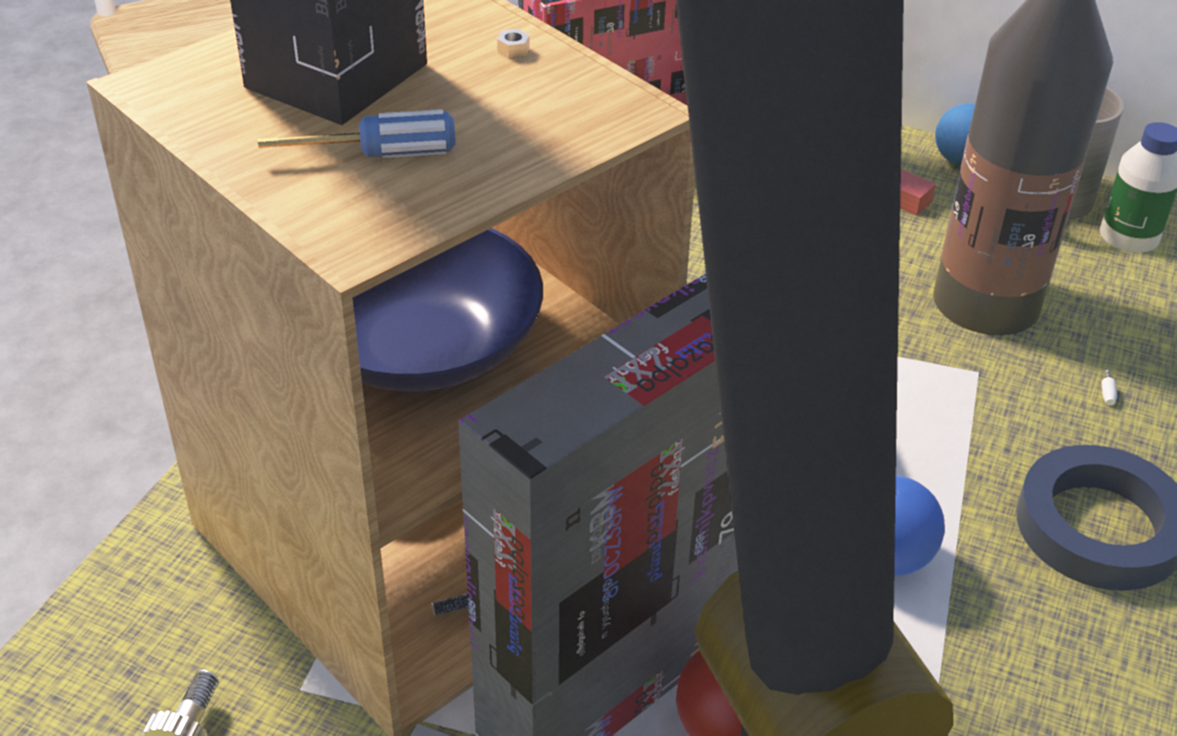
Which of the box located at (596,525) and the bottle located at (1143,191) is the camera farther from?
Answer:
The bottle sits farther back.
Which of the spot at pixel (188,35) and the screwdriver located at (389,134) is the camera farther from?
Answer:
The spot at pixel (188,35) sits farther back.
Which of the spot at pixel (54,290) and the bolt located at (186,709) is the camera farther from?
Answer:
The spot at pixel (54,290) sits farther back.
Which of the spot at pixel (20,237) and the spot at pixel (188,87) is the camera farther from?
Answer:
The spot at pixel (20,237) sits farther back.
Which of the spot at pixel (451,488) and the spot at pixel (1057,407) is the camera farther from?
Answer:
The spot at pixel (1057,407) sits farther back.
